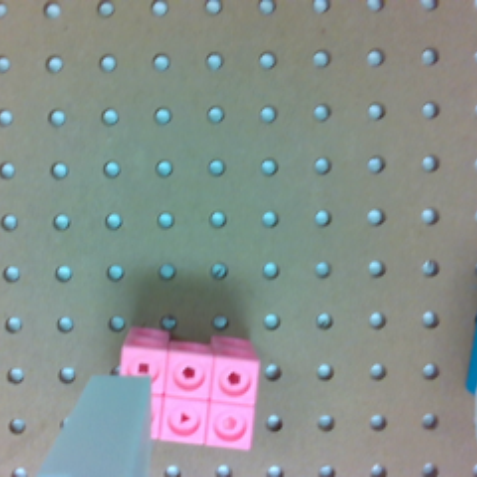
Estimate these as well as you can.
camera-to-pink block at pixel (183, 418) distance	10 in
